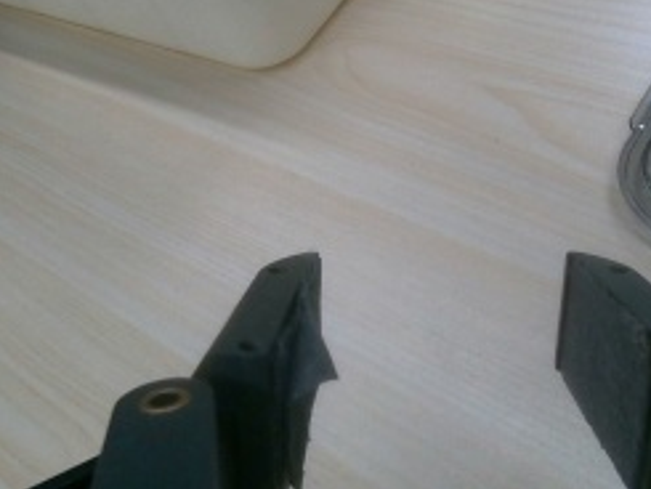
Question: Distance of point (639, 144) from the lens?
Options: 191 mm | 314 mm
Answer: 191 mm

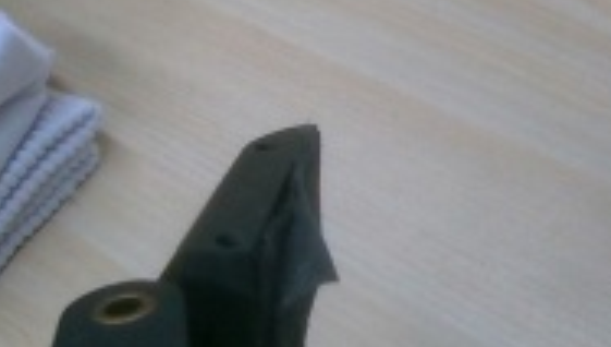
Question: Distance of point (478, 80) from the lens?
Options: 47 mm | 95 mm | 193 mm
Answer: 193 mm

